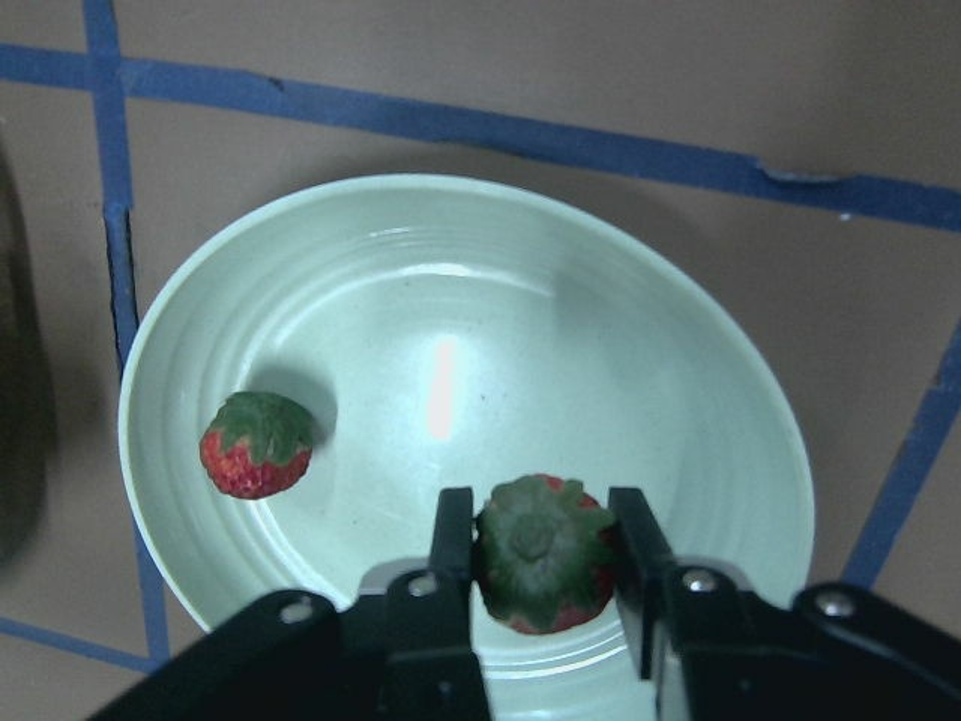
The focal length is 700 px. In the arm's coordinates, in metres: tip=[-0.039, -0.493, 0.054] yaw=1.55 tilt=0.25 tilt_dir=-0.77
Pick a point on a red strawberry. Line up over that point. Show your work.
Red strawberry: pixel (256, 443)
Where the gripper would land: (543, 528)
Offset right in the image ≈ -0.083 m
Offset up in the image ≈ 0.001 m
Image right, in the arm's axes = (cos(yaw), sin(yaw)) = (cos(1.55), sin(1.55)) = (0.021, 1.000)
Image up, in the arm's axes = (-sin(yaw), cos(yaw)) = (-1.000, 0.021)
Move = offset right · image right + offset up · image up = -0.083 · (0.021, 1.000) + 0.001 · (-1.000, 0.021) = (-0.003, -0.083) m
Goal = tip + move = (-0.039, -0.493) + (-0.003, -0.083) = (-0.042, -0.576) m
Distance to move = √((-0.003)² + (-0.083)²) = 0.083 m
Lined up to begin with (within 0.02 m)? 0.083 ≥ 0.02, so no
